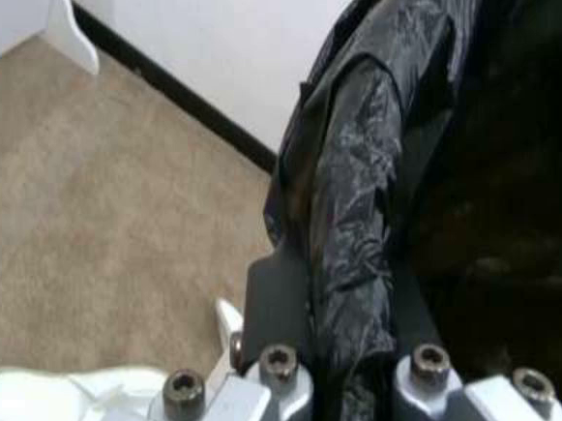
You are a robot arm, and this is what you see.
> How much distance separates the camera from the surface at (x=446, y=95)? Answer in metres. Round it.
0.14 m
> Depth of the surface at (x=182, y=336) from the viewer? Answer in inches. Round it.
32 in
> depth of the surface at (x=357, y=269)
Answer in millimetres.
101 mm
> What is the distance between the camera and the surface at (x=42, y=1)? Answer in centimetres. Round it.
104 cm
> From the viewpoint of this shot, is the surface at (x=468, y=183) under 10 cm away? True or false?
False
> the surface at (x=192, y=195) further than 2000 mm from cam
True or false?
False
